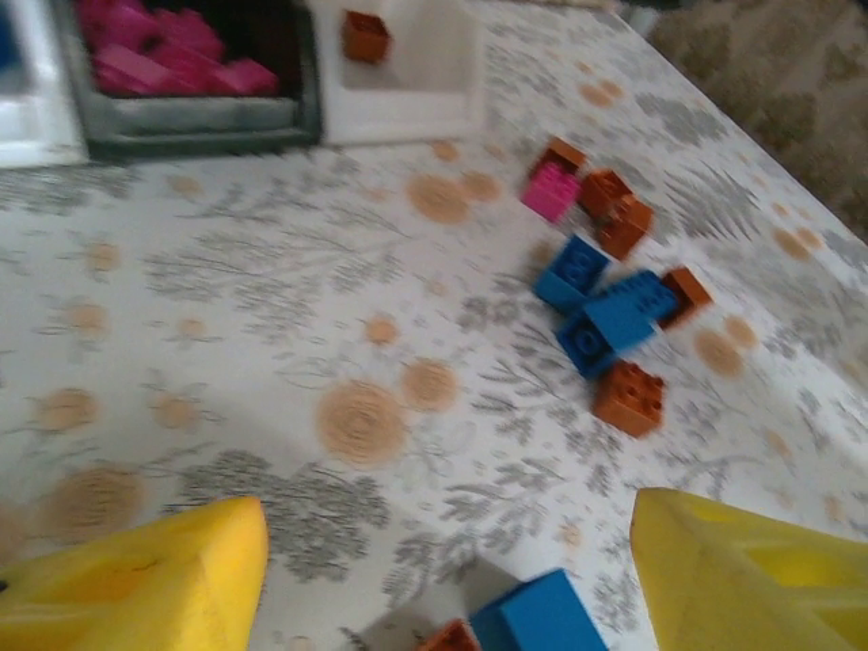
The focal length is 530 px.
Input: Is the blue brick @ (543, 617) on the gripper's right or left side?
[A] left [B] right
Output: [B] right
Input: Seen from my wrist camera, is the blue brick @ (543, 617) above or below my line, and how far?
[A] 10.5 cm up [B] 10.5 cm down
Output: [B] 10.5 cm down
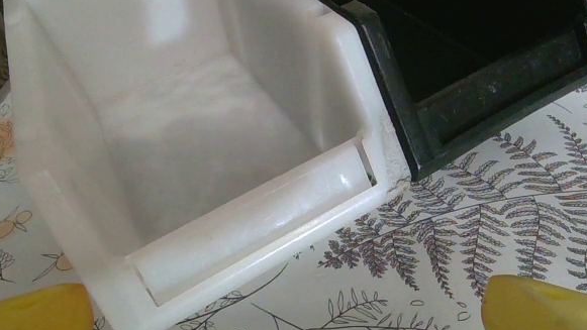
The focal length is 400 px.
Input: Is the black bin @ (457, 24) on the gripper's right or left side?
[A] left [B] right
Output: [B] right
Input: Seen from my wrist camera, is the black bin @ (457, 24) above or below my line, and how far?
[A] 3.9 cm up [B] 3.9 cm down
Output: [A] 3.9 cm up
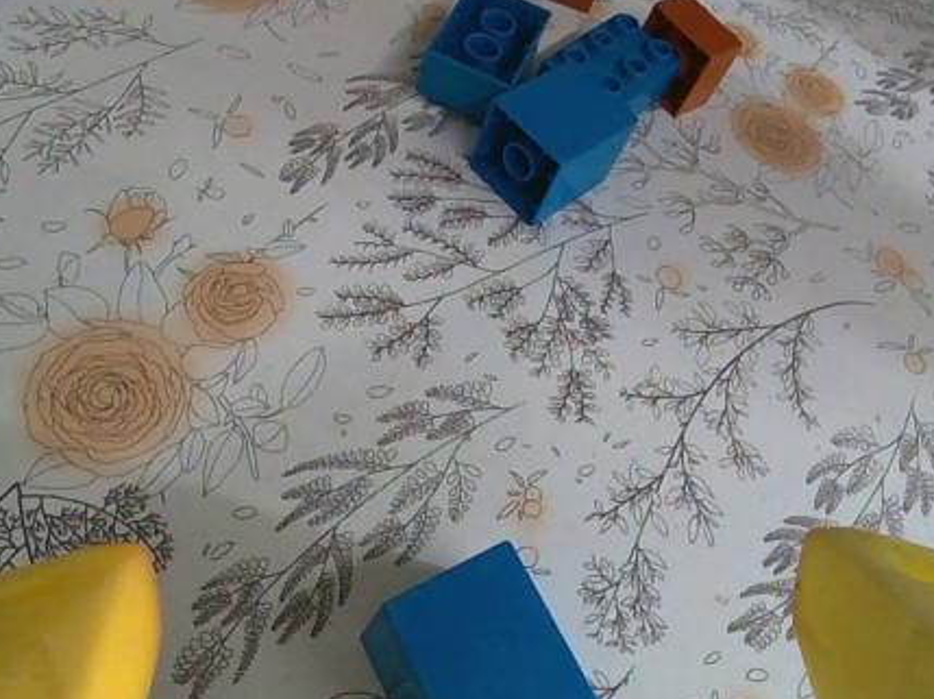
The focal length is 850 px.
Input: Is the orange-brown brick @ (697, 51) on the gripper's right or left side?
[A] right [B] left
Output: [A] right
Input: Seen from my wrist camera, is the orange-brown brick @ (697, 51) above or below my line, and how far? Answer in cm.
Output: 0.9 cm up
